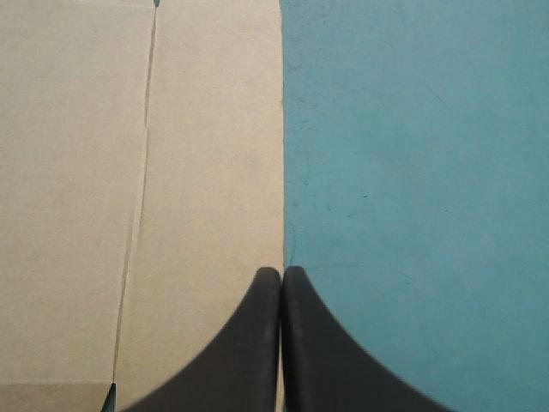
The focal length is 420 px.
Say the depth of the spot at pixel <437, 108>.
32.4 centimeters

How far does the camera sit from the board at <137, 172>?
29.1 centimeters

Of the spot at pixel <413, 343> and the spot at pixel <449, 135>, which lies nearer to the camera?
the spot at pixel <413, 343>

